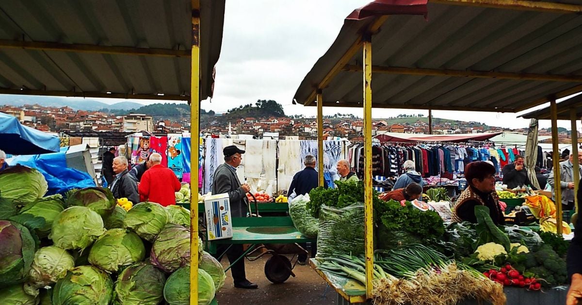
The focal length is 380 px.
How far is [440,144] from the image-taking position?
14.1 m

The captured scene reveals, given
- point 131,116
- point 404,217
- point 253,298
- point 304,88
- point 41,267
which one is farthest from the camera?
point 131,116

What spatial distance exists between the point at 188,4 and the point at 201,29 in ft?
1.16

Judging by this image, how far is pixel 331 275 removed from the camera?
3.23 meters

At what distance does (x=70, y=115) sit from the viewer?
2983 cm

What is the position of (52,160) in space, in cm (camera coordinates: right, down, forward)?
(-643, 22, 1012)

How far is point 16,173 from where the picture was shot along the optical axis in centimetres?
305

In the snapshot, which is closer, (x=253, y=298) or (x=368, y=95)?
(x=368, y=95)

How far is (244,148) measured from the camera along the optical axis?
39.4ft

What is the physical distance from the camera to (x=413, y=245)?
3.47 meters

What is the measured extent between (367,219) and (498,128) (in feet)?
121

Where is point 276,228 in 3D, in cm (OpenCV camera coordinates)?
(-21, 109, 544)

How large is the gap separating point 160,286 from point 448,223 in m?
3.14

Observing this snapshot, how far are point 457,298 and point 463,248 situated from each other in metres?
0.84

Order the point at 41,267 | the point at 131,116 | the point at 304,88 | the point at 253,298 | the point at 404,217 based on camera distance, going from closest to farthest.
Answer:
1. the point at 41,267
2. the point at 404,217
3. the point at 304,88
4. the point at 253,298
5. the point at 131,116

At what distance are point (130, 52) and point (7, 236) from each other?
2.01 m

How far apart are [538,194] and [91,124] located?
26985mm

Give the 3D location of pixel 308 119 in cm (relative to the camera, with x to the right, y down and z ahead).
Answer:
(152, -281, 3231)

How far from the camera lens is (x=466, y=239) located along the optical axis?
3.62m

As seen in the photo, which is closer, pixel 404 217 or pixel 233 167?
pixel 404 217

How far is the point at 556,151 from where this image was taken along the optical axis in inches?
209

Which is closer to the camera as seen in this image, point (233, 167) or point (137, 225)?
point (137, 225)

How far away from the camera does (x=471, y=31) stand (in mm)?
3293
